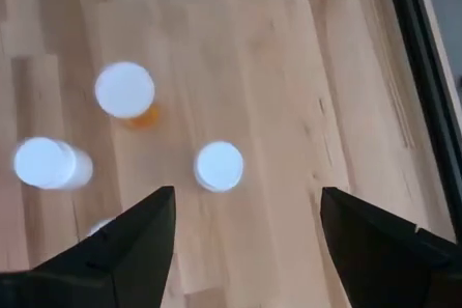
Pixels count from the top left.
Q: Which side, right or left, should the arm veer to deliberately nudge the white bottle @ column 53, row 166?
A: left
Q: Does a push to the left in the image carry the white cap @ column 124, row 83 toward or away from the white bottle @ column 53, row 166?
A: toward
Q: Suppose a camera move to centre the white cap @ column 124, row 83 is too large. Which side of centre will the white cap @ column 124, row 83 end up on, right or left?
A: right
